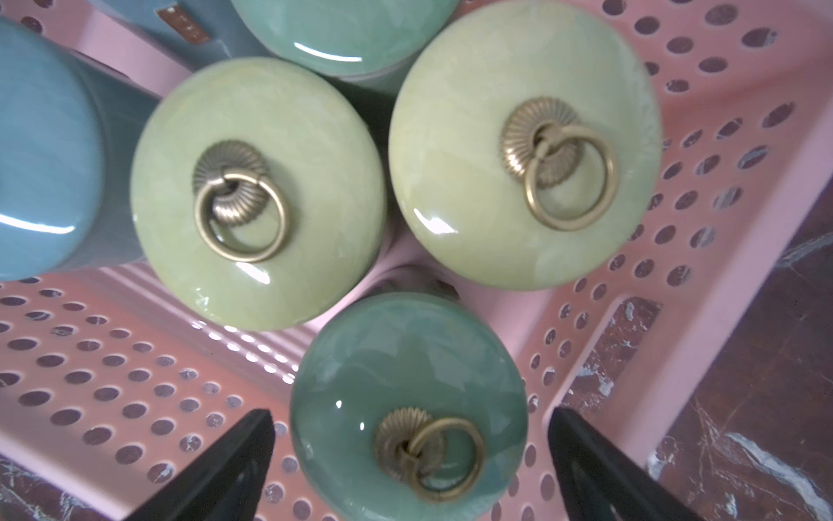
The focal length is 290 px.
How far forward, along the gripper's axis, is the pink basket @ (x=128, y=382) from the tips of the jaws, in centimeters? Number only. 3.9
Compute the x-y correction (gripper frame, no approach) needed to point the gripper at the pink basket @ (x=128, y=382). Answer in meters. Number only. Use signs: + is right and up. -0.139, -0.029
